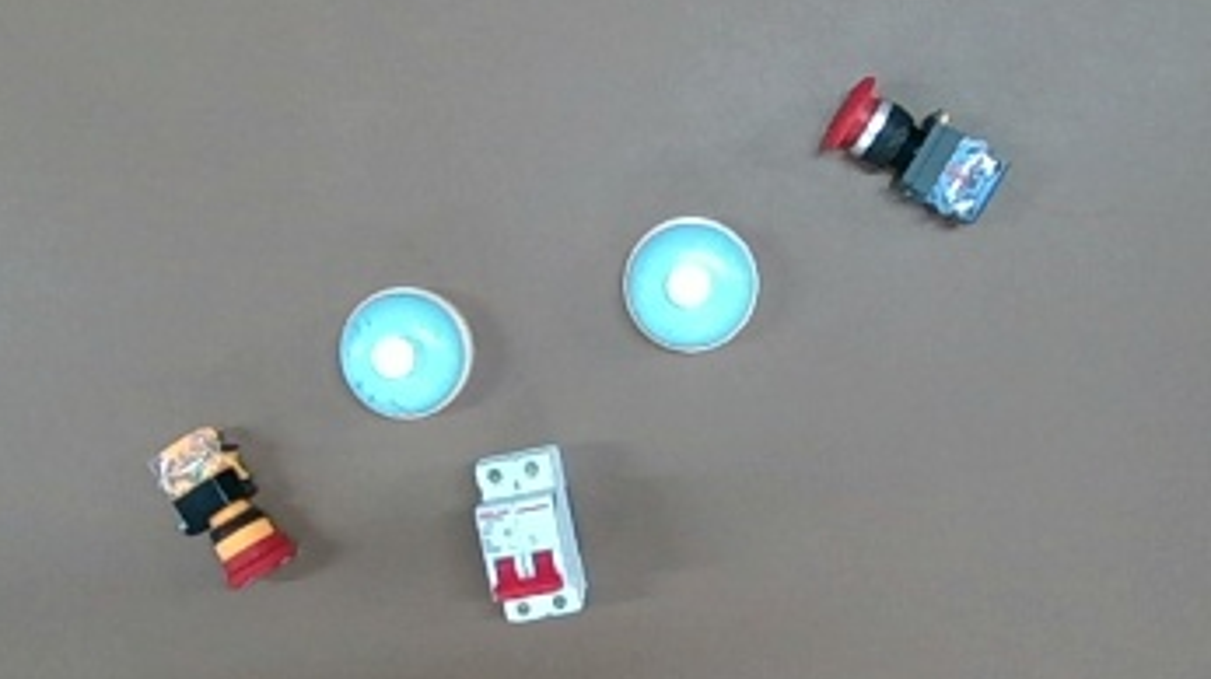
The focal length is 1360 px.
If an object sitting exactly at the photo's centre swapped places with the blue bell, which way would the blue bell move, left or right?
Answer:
right
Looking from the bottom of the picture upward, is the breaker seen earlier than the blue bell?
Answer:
yes
